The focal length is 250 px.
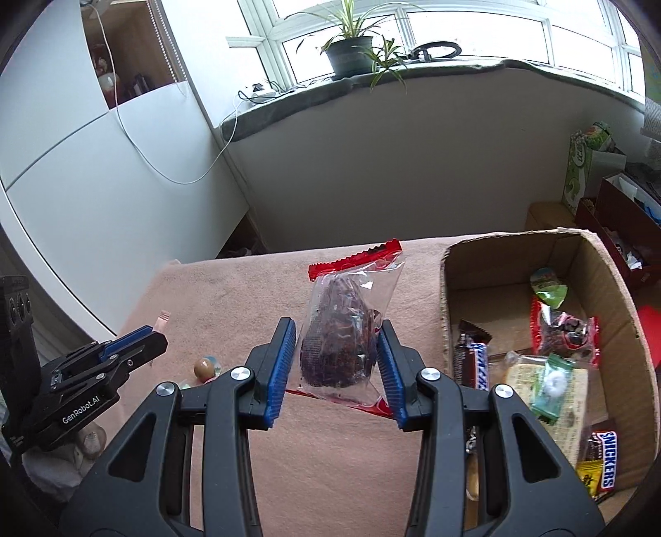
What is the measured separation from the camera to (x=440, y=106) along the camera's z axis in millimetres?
515

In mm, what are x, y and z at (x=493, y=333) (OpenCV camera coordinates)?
(146, 66, 190)

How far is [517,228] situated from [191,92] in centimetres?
115.4

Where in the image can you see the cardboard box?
(448, 287)

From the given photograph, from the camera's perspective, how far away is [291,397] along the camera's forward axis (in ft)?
0.698

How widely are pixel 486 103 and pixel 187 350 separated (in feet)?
2.667

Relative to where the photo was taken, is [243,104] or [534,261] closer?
[534,261]

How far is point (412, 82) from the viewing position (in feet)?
1.602

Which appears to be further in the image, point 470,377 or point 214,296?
point 214,296

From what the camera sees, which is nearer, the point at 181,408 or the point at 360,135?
the point at 181,408

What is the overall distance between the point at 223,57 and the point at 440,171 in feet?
2.869

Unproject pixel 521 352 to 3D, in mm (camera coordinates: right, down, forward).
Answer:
(163, 78, 164)

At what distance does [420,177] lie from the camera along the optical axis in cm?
66.6

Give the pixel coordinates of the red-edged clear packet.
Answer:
(345, 326)

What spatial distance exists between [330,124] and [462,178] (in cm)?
40.0

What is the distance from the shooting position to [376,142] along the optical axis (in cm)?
62.1

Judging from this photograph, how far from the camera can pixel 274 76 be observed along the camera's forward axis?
3.595 ft

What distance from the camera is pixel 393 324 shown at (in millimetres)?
240

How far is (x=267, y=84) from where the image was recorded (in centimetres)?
90.2
